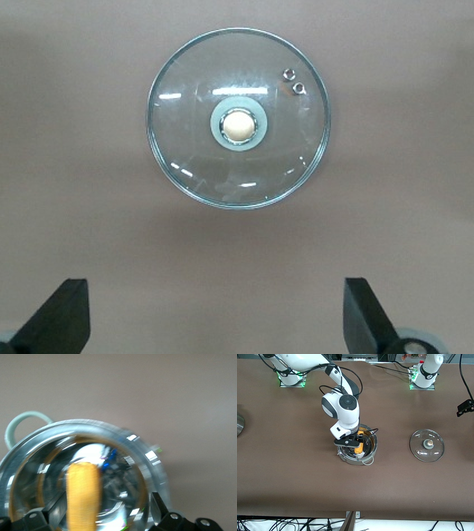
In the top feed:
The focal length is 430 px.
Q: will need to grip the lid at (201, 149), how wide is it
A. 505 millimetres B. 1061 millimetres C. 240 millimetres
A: C.
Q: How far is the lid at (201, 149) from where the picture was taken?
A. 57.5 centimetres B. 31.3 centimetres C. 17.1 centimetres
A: A.
